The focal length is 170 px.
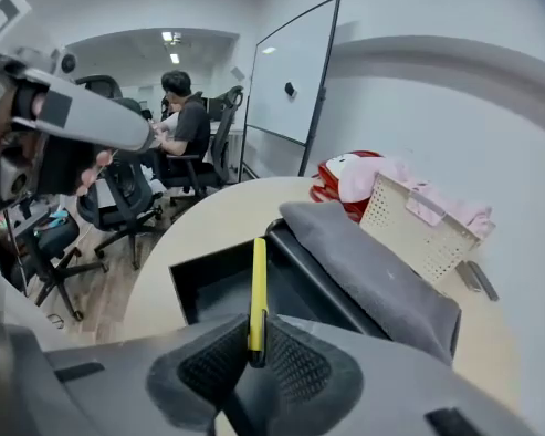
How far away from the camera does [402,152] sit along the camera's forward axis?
68.0 centimetres

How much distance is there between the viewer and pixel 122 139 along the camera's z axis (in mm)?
78

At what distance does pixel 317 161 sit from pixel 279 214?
3.247 ft

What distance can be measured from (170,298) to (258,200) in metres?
0.304

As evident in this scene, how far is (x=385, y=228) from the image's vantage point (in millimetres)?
334

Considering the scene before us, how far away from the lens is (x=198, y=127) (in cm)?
104.6

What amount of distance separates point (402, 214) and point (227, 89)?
4.264m

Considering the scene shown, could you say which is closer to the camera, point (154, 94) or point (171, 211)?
point (171, 211)

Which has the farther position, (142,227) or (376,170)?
(142,227)

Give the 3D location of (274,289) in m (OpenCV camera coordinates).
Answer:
(0.004, 0.094, 0.207)

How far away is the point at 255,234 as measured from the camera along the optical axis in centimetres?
30.7

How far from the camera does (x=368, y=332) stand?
11.3 cm

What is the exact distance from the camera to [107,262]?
2.853 ft

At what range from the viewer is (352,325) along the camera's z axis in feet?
0.404

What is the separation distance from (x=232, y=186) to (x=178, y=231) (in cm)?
23.7

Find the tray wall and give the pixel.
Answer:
(200, 277)

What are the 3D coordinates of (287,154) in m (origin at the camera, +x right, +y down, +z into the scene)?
(0.150, -0.602, 1.545)

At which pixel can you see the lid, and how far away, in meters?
[365, 265], 0.162 meters

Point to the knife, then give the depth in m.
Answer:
(257,286), 0.123 m

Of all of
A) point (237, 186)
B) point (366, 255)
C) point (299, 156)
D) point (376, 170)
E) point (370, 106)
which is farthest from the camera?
point (299, 156)
